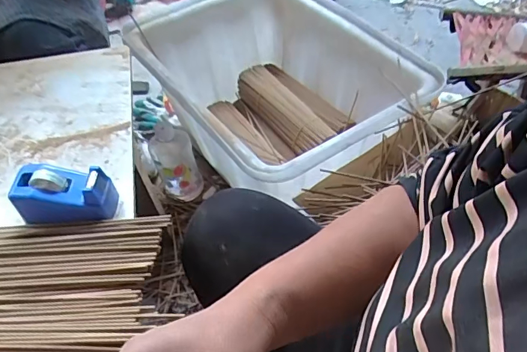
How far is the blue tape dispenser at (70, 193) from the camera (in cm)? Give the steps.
Edge pixels: (8, 193), (119, 194)
True size ~ 12.5 cm
Size in pixels = sqrt((119 - 8)**2 + (194 - 193)**2) = 111 px
Focal length ~ 450 px
Depth = focal length * true size / size in pixels = 450 * 12.5 / 111 = 50.7 cm
